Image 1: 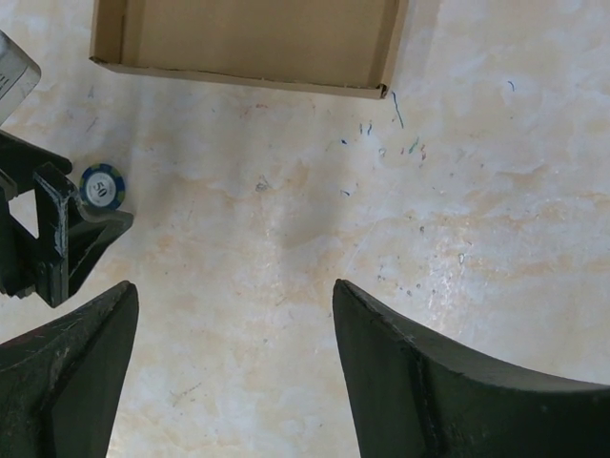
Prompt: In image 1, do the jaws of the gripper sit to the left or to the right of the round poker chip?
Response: right

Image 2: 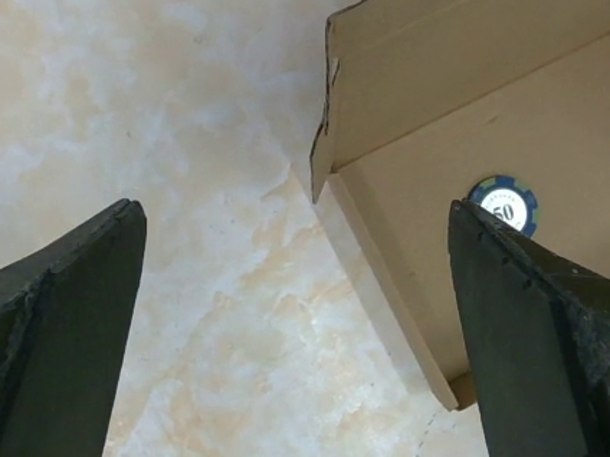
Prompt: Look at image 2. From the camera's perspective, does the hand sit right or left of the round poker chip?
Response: left

